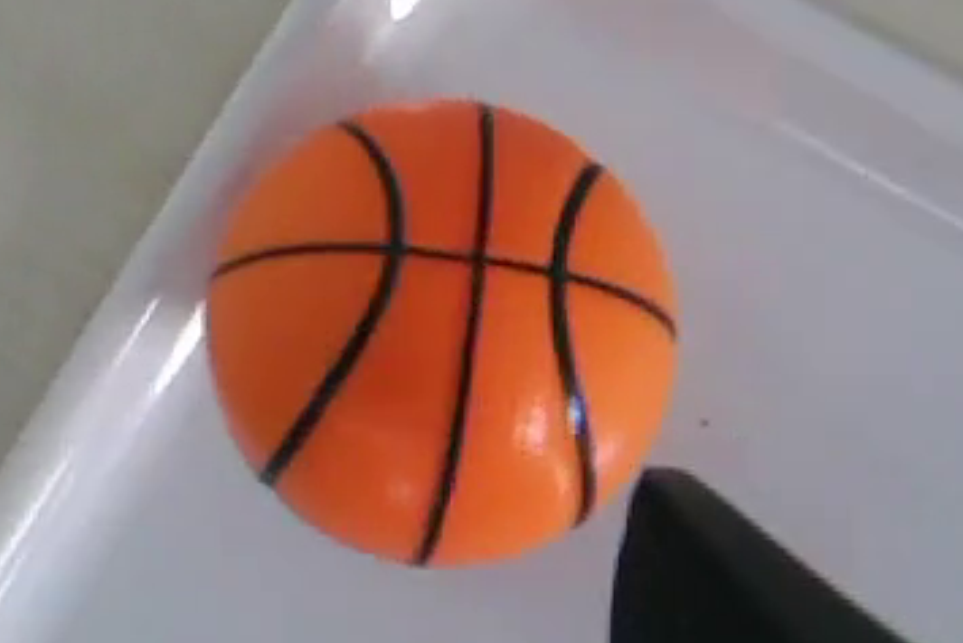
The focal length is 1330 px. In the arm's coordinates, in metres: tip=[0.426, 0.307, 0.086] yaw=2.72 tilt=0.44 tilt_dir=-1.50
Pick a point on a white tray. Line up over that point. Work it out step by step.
White tray: at (901, 514)
Where the gripper would land: (348, 502)
Offset right in the image ≈ 0.070 m
Offset up in the image ≈ -0.006 m
Image right, in the arm's axes = (cos(yaw), sin(yaw)) = (cos(2.72), sin(2.72)) = (-0.912, 0.409)
Image up, in the arm's axes = (-sin(yaw), cos(yaw)) = (-0.409, -0.912)
Move = offset right × image right + offset up × image up = 0.070 × (-0.912, 0.409) + (-0.006) × (-0.409, -0.912) = (-0.061, 0.034) m
Target = tip + move = (0.426, 0.307) + (-0.061, 0.034) = (0.365, 0.341) m
Length of the move = √((-0.061)² + 0.034²) = 0.070 m
Lined up before the move (within 0.02 m)? 0.070 ≥ 0.02, so no
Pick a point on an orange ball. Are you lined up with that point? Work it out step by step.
Orange ball: at (440, 326)
Where the gripper would land: (348, 502)
Offset right in the image ≈ 0.010 m
Offset up in the image ≈ 0.021 m
Image right, in the arm's axes = (cos(yaw), sin(yaw)) = (cos(2.72), sin(2.72)) = (-0.912, 0.409)
Image up, in the arm's axes = (-sin(yaw), cos(yaw)) = (-0.409, -0.912)
Move = offset right × image right + offset up × image up = 0.010 × (-0.912, 0.409) + 0.021 × (-0.409, -0.912) = (-0.018, -0.015) m
Target = tip + move = (0.426, 0.307) + (-0.018, -0.015) = (0.408, 0.292) m
Length of the move = √((-0.018)² + (-0.015)²) = 0.023 m
Lined up (within 0.02 m)? 0.023 ≥ 0.02, so no
